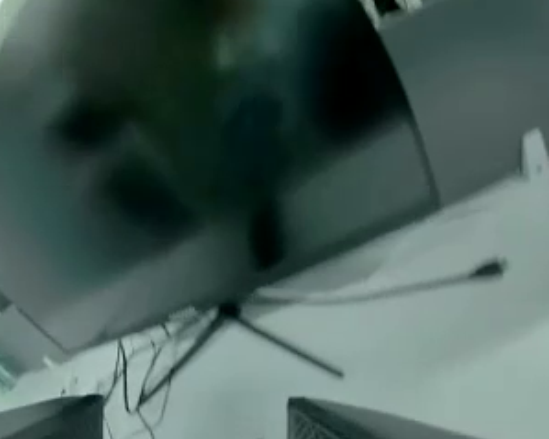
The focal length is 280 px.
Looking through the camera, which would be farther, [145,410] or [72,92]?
[145,410]

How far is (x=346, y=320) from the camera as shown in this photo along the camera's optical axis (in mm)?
341

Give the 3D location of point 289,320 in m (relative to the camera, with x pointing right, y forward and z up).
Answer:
(0.025, 0.382, -0.140)

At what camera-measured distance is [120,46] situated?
0.615 ft

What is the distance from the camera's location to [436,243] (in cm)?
37.4

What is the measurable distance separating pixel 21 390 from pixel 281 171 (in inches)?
43.94

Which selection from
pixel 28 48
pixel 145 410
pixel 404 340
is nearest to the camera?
pixel 28 48

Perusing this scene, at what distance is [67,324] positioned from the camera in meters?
0.340

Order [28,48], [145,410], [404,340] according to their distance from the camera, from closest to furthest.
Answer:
[28,48] < [404,340] < [145,410]

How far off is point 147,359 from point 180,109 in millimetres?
439

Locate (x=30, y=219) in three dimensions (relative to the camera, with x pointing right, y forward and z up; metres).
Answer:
(-0.289, 0.252, 0.012)

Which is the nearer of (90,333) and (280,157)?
(280,157)

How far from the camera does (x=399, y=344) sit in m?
0.285

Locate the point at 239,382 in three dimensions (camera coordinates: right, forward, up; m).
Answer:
(-0.036, 0.323, -0.212)

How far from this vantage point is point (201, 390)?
0.335 metres

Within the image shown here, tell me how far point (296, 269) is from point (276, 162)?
0.112m

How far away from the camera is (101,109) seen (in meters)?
0.208

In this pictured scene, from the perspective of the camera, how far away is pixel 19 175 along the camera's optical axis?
0.226 m

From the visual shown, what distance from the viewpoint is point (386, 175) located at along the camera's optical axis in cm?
25.2

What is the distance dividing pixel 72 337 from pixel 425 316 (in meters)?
0.520

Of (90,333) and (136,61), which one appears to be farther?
(90,333)

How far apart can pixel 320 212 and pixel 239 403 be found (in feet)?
0.805

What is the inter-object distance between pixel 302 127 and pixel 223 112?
0.208ft
